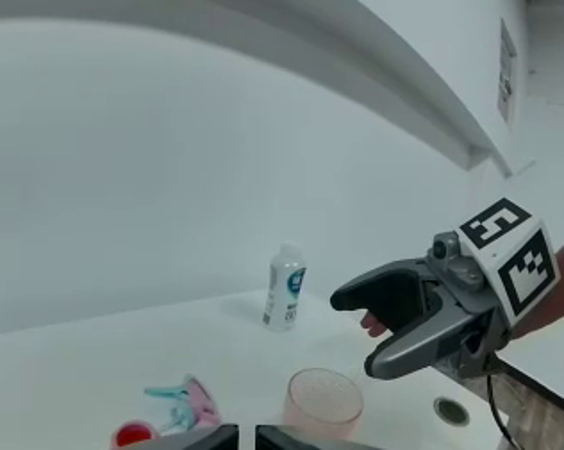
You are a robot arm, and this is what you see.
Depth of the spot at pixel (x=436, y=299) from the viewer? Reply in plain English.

Around 215 mm.

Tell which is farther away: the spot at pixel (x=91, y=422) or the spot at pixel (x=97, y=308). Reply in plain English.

The spot at pixel (x=97, y=308), by depth.

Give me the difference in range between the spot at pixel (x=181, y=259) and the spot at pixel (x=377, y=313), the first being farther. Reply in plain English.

Just about 295 mm.

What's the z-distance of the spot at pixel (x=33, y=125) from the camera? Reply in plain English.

Looks like 364 mm.

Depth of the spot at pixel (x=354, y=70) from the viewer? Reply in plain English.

800 mm or so.

